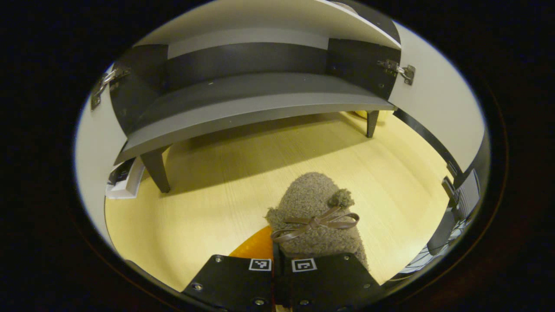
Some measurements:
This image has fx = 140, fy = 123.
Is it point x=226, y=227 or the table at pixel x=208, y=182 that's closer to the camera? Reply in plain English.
Weighing point x=226, y=227 against the table at pixel x=208, y=182 for camera distance, the nearer is point x=226, y=227.

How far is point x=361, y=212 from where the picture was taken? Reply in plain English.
The camera depth at point x=361, y=212 is 163 millimetres.

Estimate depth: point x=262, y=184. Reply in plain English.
Relative to the camera, point x=262, y=184 sits at a depth of 203 millimetres.

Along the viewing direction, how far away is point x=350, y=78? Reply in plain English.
Looking through the camera, point x=350, y=78 is about 277 millimetres away.

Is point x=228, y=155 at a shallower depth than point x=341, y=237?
Nope

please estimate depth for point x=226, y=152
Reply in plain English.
The distance between the camera and point x=226, y=152 comes out to 247 millimetres.

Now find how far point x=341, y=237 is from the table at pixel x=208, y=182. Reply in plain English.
The distance of the table at pixel x=208, y=182 from point x=341, y=237 is about 202 millimetres.

